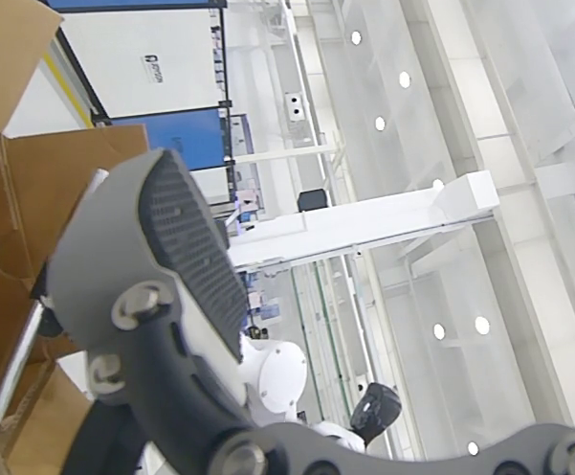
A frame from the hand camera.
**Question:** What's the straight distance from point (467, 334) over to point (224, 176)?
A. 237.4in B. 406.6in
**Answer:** A

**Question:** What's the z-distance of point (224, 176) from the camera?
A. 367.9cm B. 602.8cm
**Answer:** B

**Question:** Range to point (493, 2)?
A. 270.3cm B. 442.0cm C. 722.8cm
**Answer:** C

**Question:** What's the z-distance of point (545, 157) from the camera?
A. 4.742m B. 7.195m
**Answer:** B

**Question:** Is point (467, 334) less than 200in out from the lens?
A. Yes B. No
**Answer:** B

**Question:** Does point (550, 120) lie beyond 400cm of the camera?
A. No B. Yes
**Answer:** B

